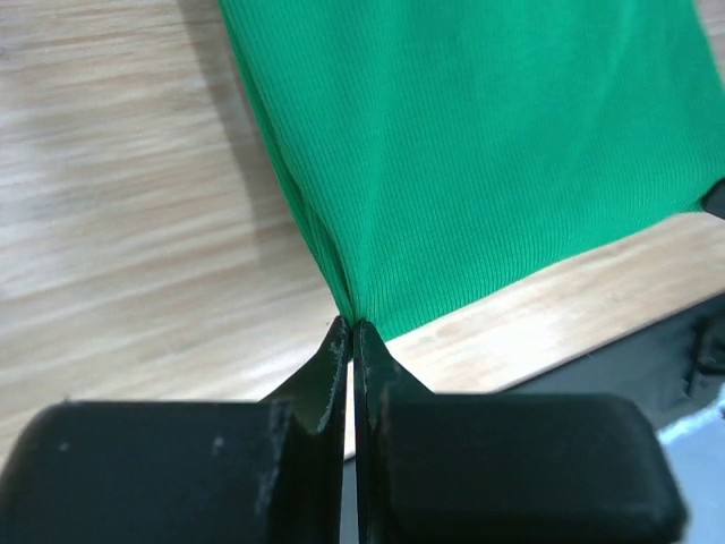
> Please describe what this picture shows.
A dark gripper holds a corner of a piece of ribbed green fabric above a light wood-grain surface, with another dark object touching the fabric at the right edge.
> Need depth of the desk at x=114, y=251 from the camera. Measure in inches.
~5.7 inches
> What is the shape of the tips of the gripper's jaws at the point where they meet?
The tips taper to a narrow point.
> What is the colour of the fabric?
Bright green
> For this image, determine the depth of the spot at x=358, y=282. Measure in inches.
~5.7 inches
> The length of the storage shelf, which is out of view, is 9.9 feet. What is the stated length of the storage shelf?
9.9 feet
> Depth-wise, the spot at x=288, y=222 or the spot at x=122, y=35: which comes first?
The spot at x=122, y=35
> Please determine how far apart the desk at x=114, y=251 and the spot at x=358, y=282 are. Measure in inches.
~3.2 inches
